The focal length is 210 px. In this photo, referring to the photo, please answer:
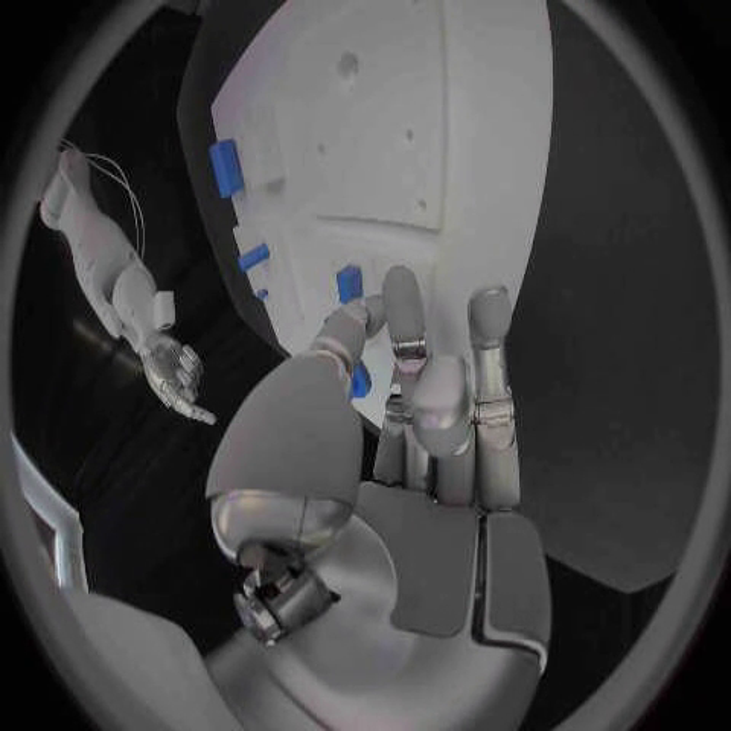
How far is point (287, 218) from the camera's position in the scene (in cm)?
18.3

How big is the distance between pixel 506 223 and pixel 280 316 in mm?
305

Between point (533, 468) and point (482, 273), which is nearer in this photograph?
point (482, 273)

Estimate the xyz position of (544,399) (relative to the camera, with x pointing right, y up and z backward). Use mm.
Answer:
(129, -19, -119)

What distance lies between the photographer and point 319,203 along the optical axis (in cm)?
14.5

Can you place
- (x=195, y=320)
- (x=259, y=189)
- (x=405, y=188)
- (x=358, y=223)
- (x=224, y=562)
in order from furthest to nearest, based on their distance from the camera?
(x=195, y=320) > (x=224, y=562) > (x=259, y=189) > (x=358, y=223) > (x=405, y=188)

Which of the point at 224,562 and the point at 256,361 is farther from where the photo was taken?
the point at 256,361

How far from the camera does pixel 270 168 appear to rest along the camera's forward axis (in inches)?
5.60

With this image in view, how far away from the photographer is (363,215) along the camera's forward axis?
12.8 centimetres

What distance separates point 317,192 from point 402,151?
0.08 metres

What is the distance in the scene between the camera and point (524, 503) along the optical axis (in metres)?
0.19

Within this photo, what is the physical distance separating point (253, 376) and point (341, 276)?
1.02 m

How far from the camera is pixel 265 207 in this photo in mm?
195

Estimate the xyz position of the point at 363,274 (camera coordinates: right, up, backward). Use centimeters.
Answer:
(-0.4, 5.8, -15.6)

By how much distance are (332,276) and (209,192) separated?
355mm

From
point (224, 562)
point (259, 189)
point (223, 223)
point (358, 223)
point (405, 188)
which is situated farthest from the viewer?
point (224, 562)

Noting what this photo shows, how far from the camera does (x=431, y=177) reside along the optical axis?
0.09m

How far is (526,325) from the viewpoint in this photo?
0.10m

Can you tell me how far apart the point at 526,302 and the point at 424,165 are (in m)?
0.08

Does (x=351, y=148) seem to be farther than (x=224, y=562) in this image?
No

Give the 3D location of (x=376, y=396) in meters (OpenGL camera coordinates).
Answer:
(0.011, -0.028, -0.247)

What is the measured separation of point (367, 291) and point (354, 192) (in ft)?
0.20

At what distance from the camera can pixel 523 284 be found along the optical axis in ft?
0.31
